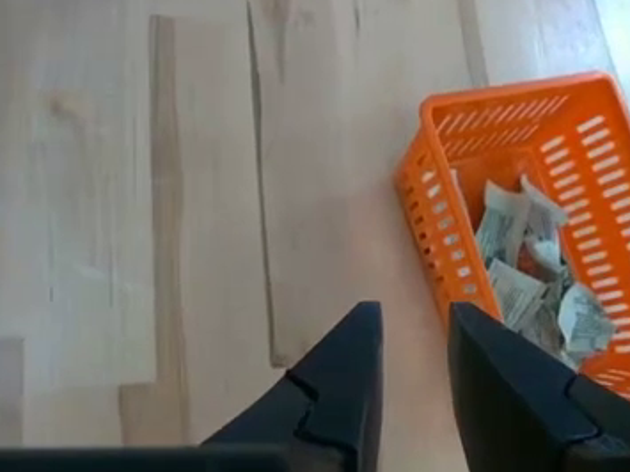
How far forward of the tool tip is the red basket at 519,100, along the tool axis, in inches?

6.4

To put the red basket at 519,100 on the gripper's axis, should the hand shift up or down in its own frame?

up

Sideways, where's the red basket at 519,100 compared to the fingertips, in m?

right: 0.054

